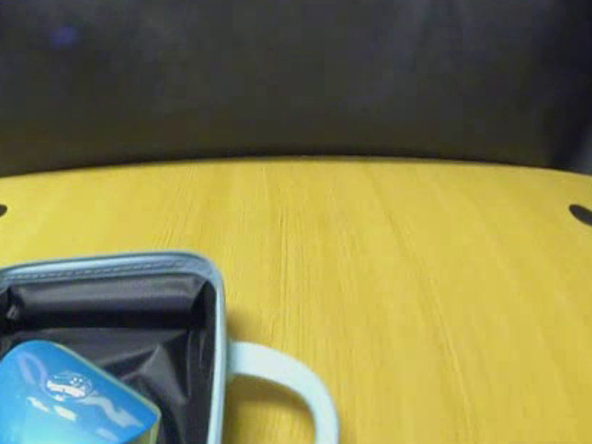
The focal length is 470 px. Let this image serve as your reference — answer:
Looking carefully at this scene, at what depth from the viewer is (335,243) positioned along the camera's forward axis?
20.59 inches

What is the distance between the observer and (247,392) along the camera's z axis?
33.3 cm

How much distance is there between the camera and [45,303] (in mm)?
345

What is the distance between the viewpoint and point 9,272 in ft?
1.09

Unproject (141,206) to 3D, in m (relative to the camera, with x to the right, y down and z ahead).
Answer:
(-0.202, -0.025, 0.586)

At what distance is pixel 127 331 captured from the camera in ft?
1.17

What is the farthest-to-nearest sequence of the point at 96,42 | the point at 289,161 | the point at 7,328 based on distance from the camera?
1. the point at 289,161
2. the point at 96,42
3. the point at 7,328

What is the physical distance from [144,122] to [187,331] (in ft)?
1.30

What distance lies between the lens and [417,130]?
68.8cm

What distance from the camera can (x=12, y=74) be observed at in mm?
544

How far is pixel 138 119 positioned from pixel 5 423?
0.62m

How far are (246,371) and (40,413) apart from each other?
9.53 inches

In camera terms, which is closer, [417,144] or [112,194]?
[112,194]

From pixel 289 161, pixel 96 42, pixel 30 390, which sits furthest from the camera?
pixel 289 161

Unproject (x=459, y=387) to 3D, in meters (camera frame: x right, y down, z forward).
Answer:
(0.150, 0.138, 0.352)

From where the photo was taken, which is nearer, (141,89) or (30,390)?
(30,390)

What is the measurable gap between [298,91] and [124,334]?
445mm

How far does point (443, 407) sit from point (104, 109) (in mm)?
582

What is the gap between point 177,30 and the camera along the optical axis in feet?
1.83

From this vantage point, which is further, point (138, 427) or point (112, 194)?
point (112, 194)

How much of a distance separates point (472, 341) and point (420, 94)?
0.41 meters

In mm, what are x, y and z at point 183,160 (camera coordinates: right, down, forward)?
(-164, -106, 681)

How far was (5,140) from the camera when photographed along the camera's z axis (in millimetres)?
602
